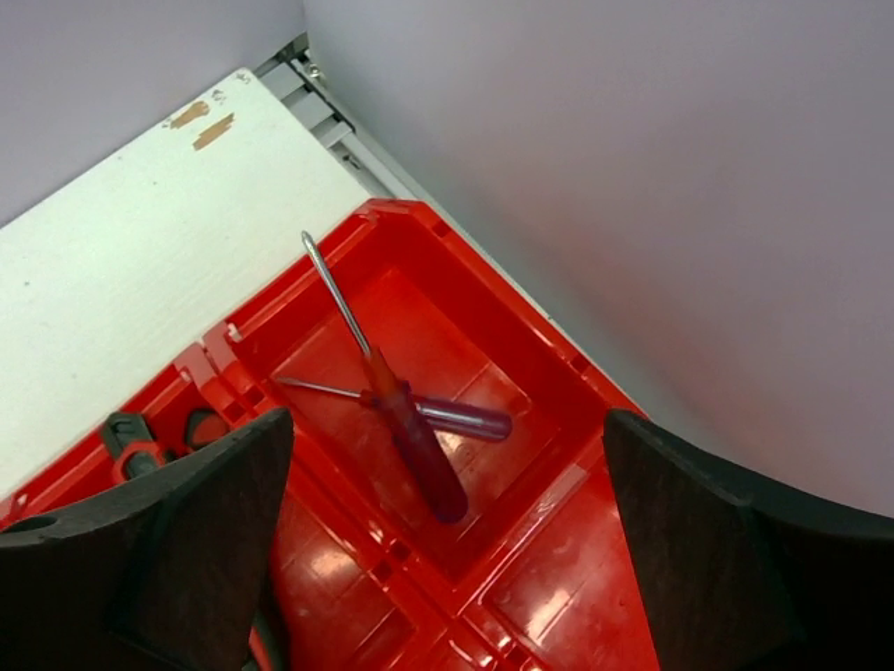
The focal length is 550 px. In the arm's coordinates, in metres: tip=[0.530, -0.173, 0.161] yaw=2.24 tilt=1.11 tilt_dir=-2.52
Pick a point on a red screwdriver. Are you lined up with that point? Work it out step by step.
Red screwdriver: at (408, 434)
Where the gripper would land if it went straight down: (423, 458)
Error right in the image ≈ -0.009 m
Error up in the image ≈ 0.013 m
Image right, in the arm's axes = (cos(yaw), sin(yaw)) = (cos(2.24), sin(2.24)) = (-0.620, 0.784)
Image up, in the arm's axes = (-sin(yaw), cos(yaw)) = (-0.784, -0.620)
Move = error right × image right + error up × image up = -0.009 × (-0.620, 0.784) + 0.013 × (-0.784, -0.620) = (-0.005, -0.015) m
Target = tip + move = (0.530, -0.173) + (-0.005, -0.015) = (0.525, -0.188) m
Length of the move = √((-0.005)² + (-0.015)²) = 0.016 m
Lined up (within 0.02 m)? 0.016 < 0.02, so yes
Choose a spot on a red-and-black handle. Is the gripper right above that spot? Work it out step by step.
Red-and-black handle: at (133, 450)
Where the gripper would land if it went straight down: (423, 458)
Error right in the image ≈ -0.134 m
Error up in the image ≈ 0.001 m
Image right, in the arm's axes = (cos(yaw), sin(yaw)) = (cos(2.24), sin(2.24)) = (-0.620, 0.784)
Image up, in the arm's axes = (-sin(yaw), cos(yaw)) = (-0.784, -0.620)
Move = error right × image right + error up × image up = -0.134 × (-0.620, 0.784) + 0.001 × (-0.784, -0.620) = (0.082, -0.106) m
Target = tip + move = (0.530, -0.173) + (0.082, -0.106) = (0.612, -0.279) m
Length of the move = √(0.082² + (-0.106)²) = 0.134 m
Lined up (within 0.02 m)? 0.134 ≥ 0.02, so no
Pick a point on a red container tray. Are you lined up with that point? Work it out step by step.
Red container tray: at (587, 559)
Where the gripper would land if it went straight down: (423, 458)
Error right in the image ≈ 0.090 m
Error up in the image ≈ -0.054 m
Image right, in the arm's axes = (cos(yaw), sin(yaw)) = (cos(2.24), sin(2.24)) = (-0.620, 0.784)
Image up, in the arm's axes = (-sin(yaw), cos(yaw)) = (-0.784, -0.620)
Move = error right × image right + error up × image up = 0.090 × (-0.620, 0.784) + (-0.054) × (-0.784, -0.620) = (-0.013, 0.104) m
Target = tip + move = (0.530, -0.173) + (-0.013, 0.104) = (0.517, -0.069) m
Length of the move = √((-0.013)² + 0.104²) = 0.105 m
Lined up (within 0.02 m)? 0.105 ≥ 0.02, so no
